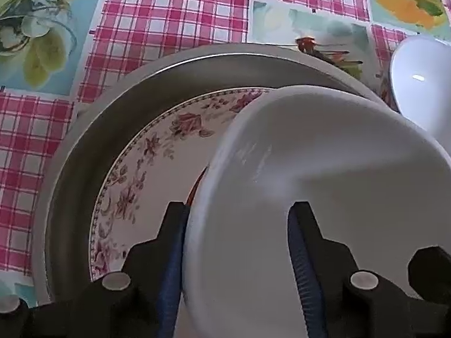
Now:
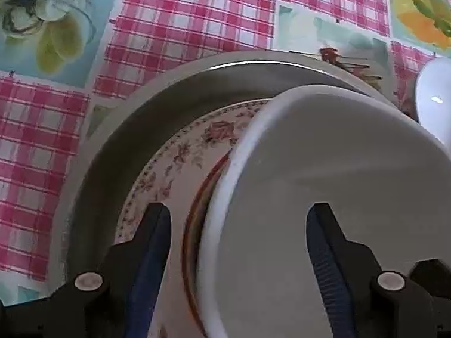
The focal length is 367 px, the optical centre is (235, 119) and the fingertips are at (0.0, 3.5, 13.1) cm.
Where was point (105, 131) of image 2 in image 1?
[79, 130]
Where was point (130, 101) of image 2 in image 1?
[103, 102]
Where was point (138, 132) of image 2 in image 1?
[112, 130]
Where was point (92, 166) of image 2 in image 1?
[67, 164]
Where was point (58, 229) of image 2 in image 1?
[39, 226]
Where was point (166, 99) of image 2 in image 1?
[136, 97]
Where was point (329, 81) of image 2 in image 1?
[306, 76]
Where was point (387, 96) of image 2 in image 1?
[367, 82]
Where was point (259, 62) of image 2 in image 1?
[227, 54]
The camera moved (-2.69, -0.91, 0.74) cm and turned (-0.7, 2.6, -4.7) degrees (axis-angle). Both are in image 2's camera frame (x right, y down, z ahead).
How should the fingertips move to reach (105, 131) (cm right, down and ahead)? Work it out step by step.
Same point in image 1: (79, 130)
Lens distortion: too large to triangulate
Estimated depth ~ 16.7 cm
Right of the camera ~ -6.2 cm
Down from the camera ~ 0.6 cm
Offset = (right, down, depth) - fingertips = (-6.2, 0.6, 16.7) - (0.0, 3.5, 13.1) = (-6.2, -2.9, 3.6) cm
Between the fingers? no
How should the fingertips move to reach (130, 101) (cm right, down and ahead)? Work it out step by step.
Same point in image 1: (103, 102)
Lens distortion: too large to triangulate
Estimated depth ~ 17.6 cm
Right of the camera ~ -5.2 cm
Down from the camera ~ -0.9 cm
Offset = (right, down, depth) - fingertips = (-5.2, -0.9, 17.6) - (0.0, 3.5, 13.1) = (-5.2, -4.4, 4.5) cm
Between the fingers? no
